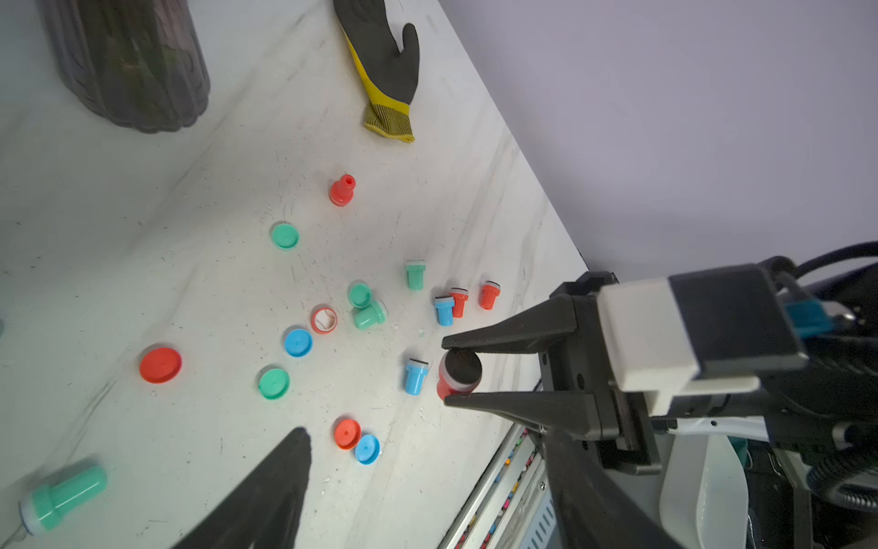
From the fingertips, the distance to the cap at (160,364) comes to 28 cm.
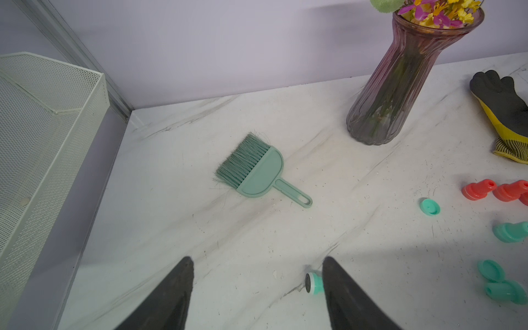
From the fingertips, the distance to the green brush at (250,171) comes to 29 cm.
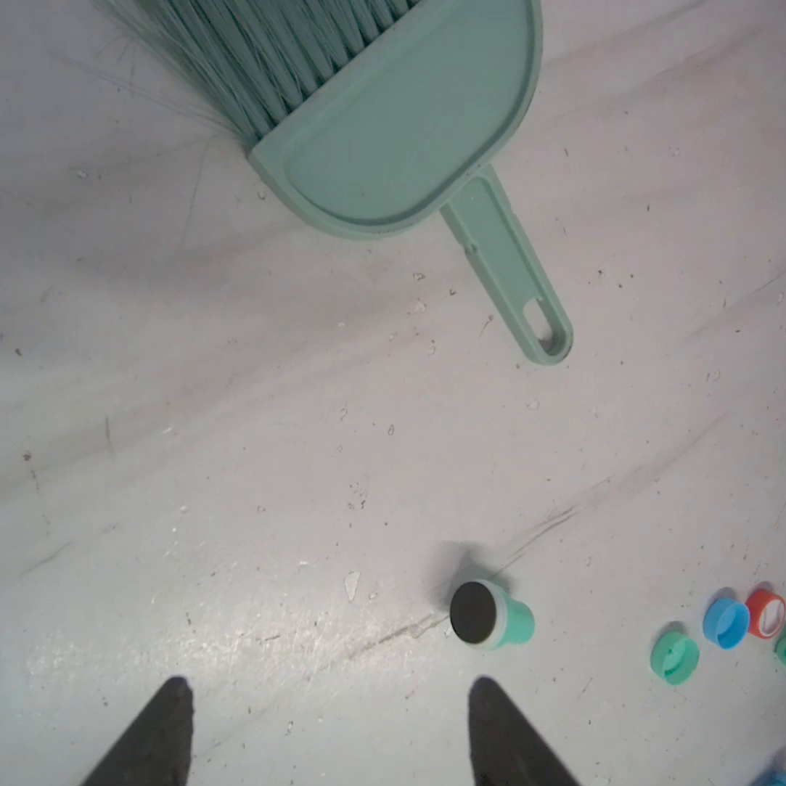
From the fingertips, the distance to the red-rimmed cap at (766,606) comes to 32 cm.
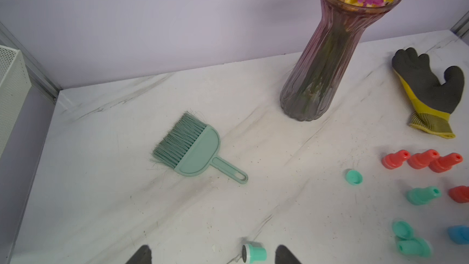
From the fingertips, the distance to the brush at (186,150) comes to 29 cm.
